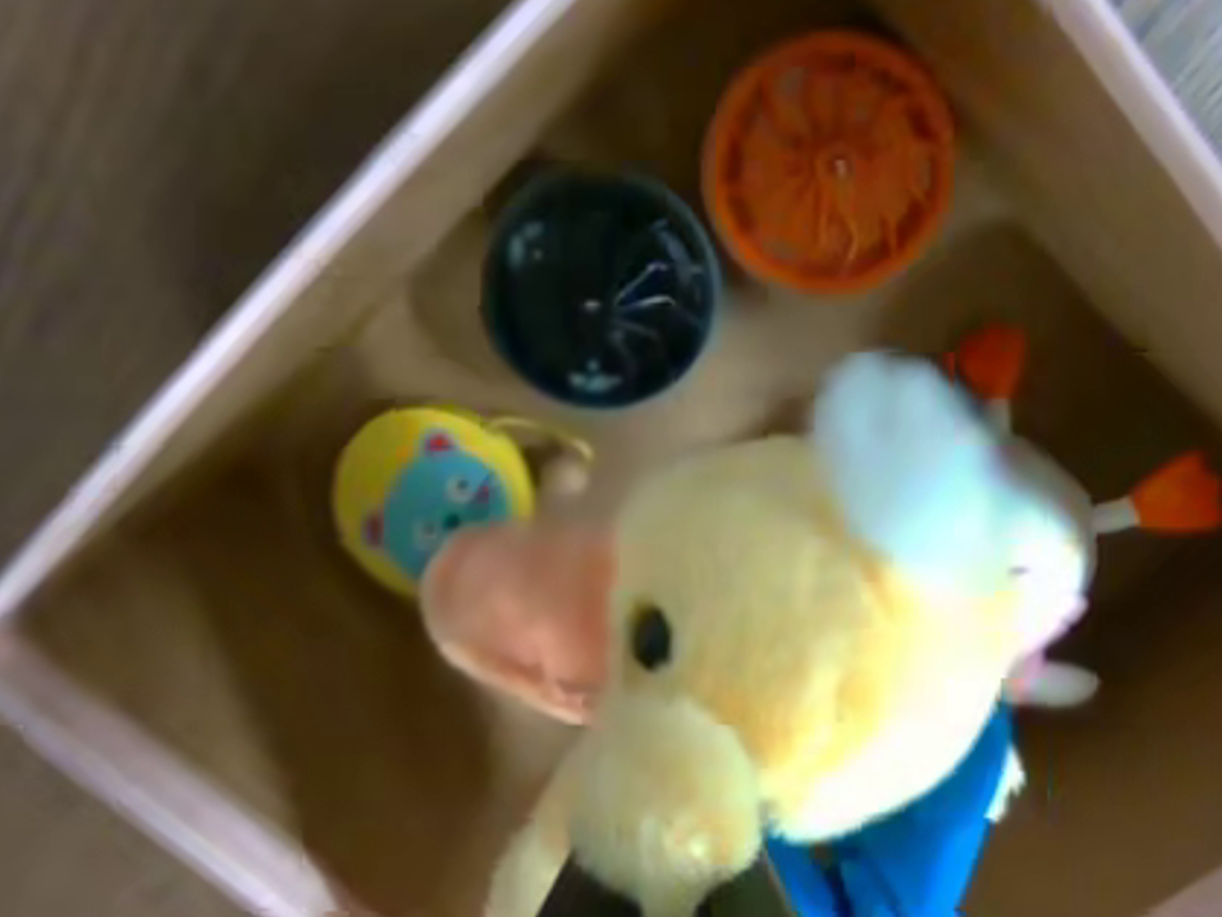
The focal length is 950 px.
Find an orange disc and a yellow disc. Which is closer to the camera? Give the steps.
Orange disc: at (827, 158), depth: about 19.2 cm
Yellow disc: at (432, 475), depth: about 23.2 cm
Comparison: 19.2 < 23.2
Closer: orange disc
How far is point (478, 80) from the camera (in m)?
0.12
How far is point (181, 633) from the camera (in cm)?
18.3
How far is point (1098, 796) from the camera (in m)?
0.20
